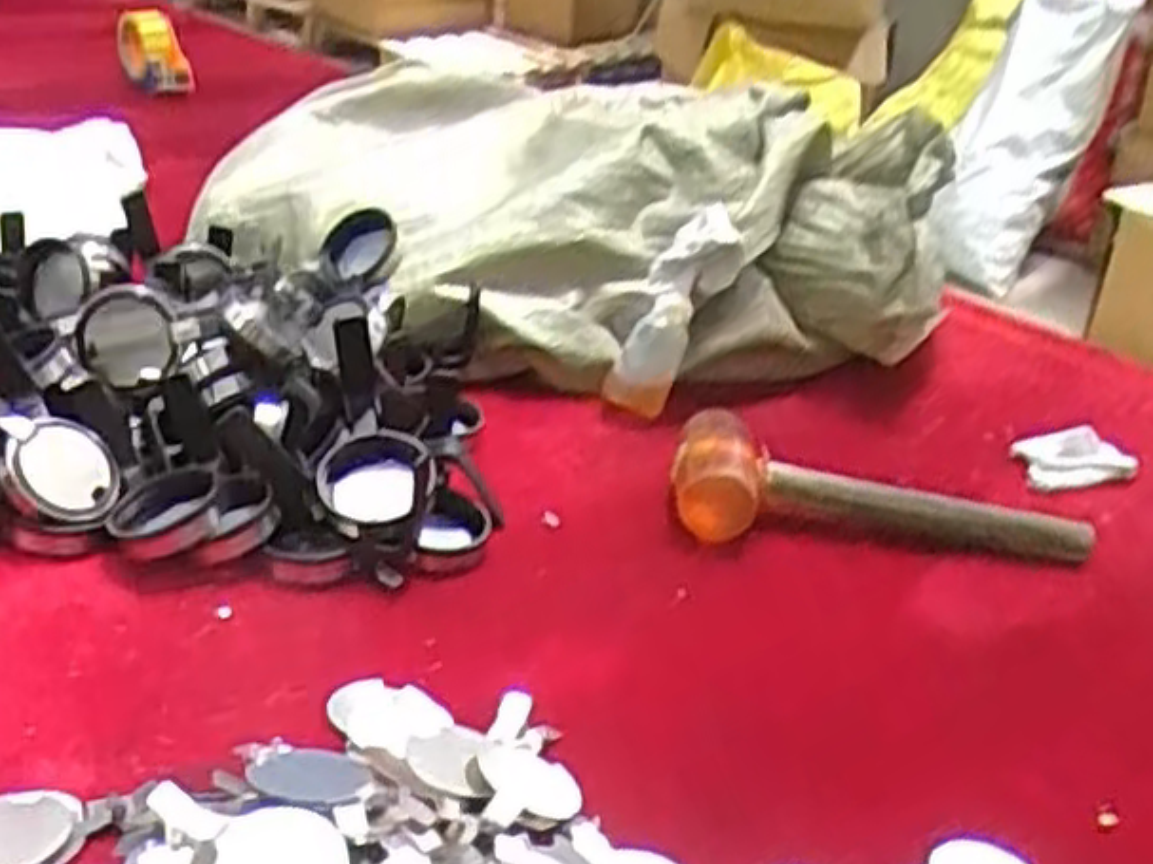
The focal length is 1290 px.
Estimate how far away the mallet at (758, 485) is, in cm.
87.3
